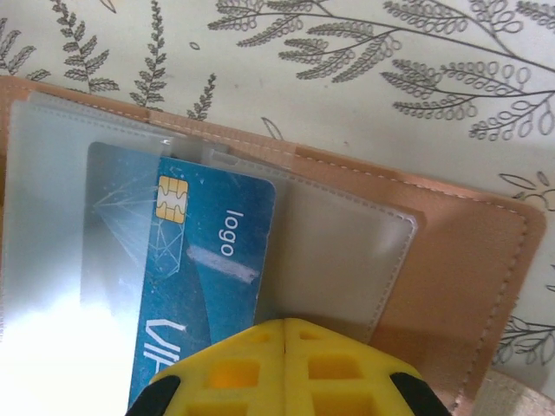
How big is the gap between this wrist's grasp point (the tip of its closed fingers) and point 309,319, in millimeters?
8

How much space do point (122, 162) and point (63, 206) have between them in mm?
28

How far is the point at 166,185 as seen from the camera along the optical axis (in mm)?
93

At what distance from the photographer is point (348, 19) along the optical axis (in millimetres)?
82

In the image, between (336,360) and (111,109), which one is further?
(111,109)

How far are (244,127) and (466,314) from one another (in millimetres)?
75

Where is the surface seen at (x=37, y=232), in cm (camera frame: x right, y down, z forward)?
(-8.0, 0.8, 11.1)

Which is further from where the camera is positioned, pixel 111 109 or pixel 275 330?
pixel 111 109

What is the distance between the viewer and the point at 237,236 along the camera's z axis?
0.089 meters

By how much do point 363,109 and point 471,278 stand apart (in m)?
0.049

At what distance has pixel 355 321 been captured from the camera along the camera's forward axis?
0.296 ft

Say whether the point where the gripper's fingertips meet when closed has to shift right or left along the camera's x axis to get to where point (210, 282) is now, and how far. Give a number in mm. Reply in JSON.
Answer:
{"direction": "left", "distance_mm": 20}

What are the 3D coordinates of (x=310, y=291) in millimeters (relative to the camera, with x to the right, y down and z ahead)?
(8, 23, 92)

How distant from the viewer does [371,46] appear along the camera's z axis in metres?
0.082

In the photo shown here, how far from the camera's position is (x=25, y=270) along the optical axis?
114mm

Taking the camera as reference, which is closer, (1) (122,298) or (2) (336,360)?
(2) (336,360)

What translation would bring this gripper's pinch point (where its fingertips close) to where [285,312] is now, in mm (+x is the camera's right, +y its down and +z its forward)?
(0, -6, 1)

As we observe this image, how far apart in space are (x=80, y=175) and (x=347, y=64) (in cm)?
8.5

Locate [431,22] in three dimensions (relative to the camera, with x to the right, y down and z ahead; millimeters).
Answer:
(35, -43, 77)

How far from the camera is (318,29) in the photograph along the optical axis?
0.085 m

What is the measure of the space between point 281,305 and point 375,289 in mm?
26

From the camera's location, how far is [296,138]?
90 millimetres

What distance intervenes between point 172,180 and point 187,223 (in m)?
0.012

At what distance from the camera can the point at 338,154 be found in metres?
0.087

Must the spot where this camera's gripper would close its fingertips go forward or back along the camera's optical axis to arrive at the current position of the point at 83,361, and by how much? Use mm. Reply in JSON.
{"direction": "forward", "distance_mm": 20}
